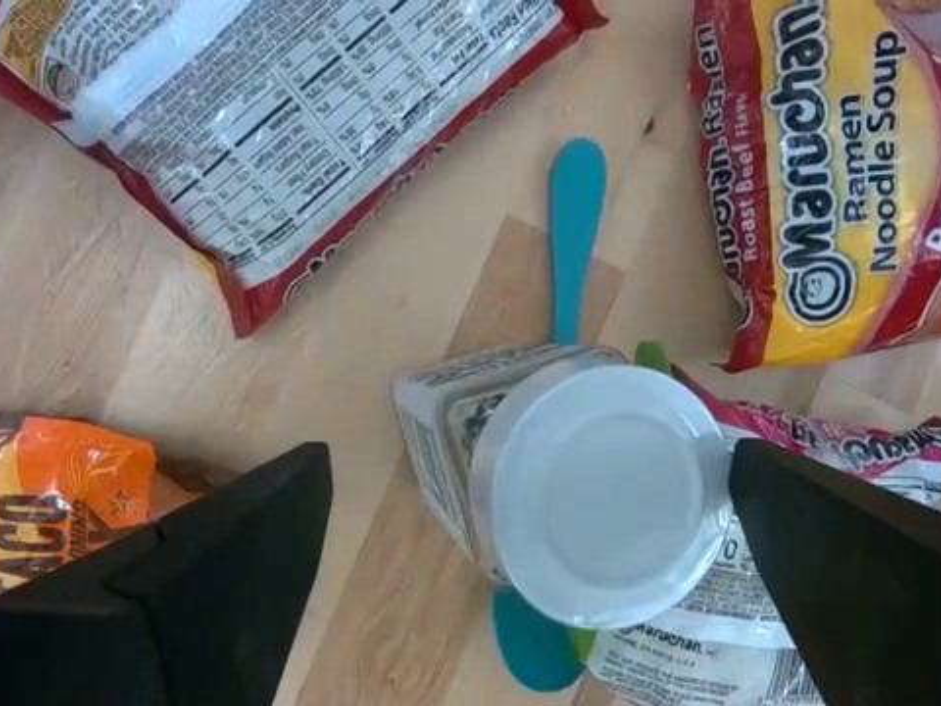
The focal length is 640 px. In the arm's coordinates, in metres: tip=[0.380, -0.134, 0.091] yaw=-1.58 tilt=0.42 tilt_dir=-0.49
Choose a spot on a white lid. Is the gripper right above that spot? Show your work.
White lid: pixel (608, 493)
Where the gripper would land: (543, 470)
Gap right in the image ~ 0.010 m
Gap up in the image ~ -0.003 m
Image right, in the arm's axes = (cos(yaw), sin(yaw)) = (cos(-1.58), sin(-1.58)) = (-0.009, -1.000)
Image up, in the arm's axes = (-sin(yaw), cos(yaw)) = (1.000, -0.009)
Move = gap right * image right + gap up * image up = 0.010 * (-0.009, -1.000) + (-0.003) * (1.000, -0.009) = (-0.003, -0.010) m
New position = tip + move = (0.380, -0.134) + (-0.003, -0.010) = (0.377, -0.144) m
Length of the move = sqrt((-0.003)**2 + (-0.010)**2) = 0.010 m
Lined up (within 0.02 m)? 0.010 < 0.02, so yes
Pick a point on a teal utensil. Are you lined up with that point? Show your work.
Teal utensil: pixel (573, 199)
Where the gripper would land: (543, 470)
Gap right in the image ~ 0.039 m
Gap up in the image ~ 0.074 m
Image right, in the arm's axes = (cos(yaw), sin(yaw)) = (cos(-1.58), sin(-1.58)) = (-0.009, -1.000)
Image up, in the arm's axes = (-sin(yaw), cos(yaw)) = (1.000, -0.009)
Move = gap right * image right + gap up * image up = 0.039 * (-0.009, -1.000) + 0.074 * (1.000, -0.009) = (0.074, -0.040) m
New position = tip + move = (0.380, -0.134) + (0.074, -0.040) = (0.454, -0.174) m
Length of the move = sqrt(0.074**2 + (-0.040)**2) = 0.084 m
Lined up (within 0.02 m)? 0.084 >= 0.02, so no
